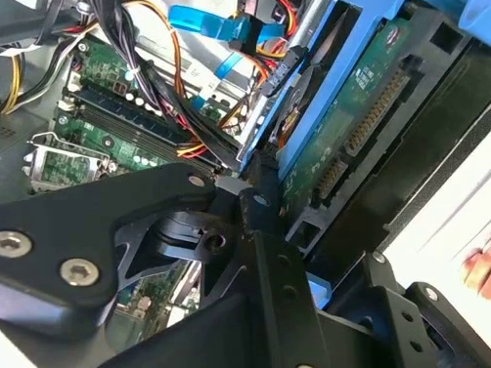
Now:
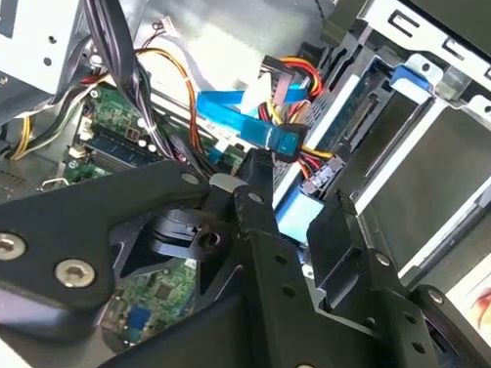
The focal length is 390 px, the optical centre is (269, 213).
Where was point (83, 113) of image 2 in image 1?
[72, 67]
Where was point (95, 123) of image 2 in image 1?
[83, 78]
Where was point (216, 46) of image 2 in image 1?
[201, 0]
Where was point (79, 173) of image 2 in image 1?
[69, 129]
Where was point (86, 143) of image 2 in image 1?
[74, 94]
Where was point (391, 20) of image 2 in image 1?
out of view
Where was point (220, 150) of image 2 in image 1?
[204, 98]
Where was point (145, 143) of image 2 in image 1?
[132, 97]
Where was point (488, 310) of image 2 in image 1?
[473, 273]
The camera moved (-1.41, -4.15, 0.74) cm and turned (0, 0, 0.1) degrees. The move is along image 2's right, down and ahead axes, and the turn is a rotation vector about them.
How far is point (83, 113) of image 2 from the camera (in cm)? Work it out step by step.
In image 1: (72, 67)
Lens distortion: small
Without the rotation = (72, 67) rotated by (0, 0, -0.1) degrees = (72, 67)
Parallax in y = 67 − 113 = -46 px
Pixels from centre = 67 − 213 = -146 px
Depth = (focal length × move down − pixels from centre × move ahead) / parallax = (390 × (-4.15) − (-146) × 0.74) / (-46) = (-1618.5 − (-108.04)) / (-46) = -1510.46 / (-46) = 32.8 cm
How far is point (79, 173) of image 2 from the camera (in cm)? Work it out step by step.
In image 1: (69, 129)
Lens distortion: small
Without the rotation = (69, 129) rotated by (0, 0, -0.1) degrees = (69, 129)
Parallax in y = 129 − 173 = -44 px
Pixels from centre = 129 − 213 = -84 px
Depth = (focal length × move down − pixels from centre × move ahead) / parallax = (390 × (-4.15) − (-84) × 0.74) / (-44) = (-1618.5 − (-62.16)) / (-44) = -1556.34 / (-44) = 35.4 cm
